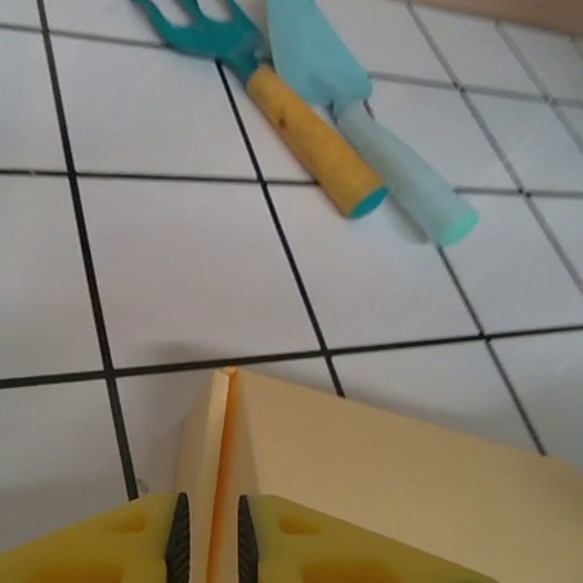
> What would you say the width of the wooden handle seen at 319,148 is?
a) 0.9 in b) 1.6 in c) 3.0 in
a) 0.9 in
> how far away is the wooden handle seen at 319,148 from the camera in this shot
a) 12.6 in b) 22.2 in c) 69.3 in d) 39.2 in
a) 12.6 in
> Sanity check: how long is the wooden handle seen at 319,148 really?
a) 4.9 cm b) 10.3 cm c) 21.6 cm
b) 10.3 cm
